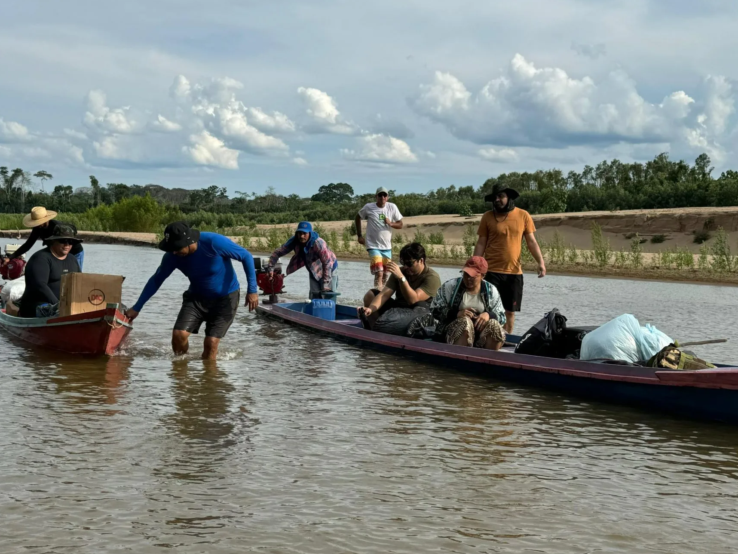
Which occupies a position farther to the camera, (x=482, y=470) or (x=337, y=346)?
(x=337, y=346)

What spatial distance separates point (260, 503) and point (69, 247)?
6.92 metres

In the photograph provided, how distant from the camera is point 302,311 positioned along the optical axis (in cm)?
1444

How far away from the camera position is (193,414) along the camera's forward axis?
306 inches

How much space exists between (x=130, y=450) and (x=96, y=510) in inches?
53.2

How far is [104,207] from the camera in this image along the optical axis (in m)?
69.9

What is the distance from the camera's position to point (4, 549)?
4.59 m

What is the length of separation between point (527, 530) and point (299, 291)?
1804 centimetres

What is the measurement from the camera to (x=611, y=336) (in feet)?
27.1

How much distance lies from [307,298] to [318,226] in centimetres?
3321

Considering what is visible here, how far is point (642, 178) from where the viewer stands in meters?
76.4

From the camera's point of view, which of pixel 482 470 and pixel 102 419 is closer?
pixel 482 470

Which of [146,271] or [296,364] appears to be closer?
[296,364]

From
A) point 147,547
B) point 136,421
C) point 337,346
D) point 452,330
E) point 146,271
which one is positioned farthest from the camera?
point 146,271

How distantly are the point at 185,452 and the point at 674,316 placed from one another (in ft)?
39.3

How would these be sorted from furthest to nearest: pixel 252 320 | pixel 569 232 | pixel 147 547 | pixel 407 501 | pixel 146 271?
pixel 569 232 > pixel 146 271 > pixel 252 320 > pixel 407 501 > pixel 147 547

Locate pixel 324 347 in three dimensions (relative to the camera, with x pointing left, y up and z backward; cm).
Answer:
(56, -89, -1191)

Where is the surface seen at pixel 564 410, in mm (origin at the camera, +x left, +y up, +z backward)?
(-1708, -1163, -8118)

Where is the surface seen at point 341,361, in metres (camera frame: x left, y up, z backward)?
(0.31, -0.97, -10.79)

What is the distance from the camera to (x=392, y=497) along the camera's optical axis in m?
5.56

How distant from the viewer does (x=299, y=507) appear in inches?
210

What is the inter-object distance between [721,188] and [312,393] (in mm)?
50698

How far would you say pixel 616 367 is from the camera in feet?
26.0
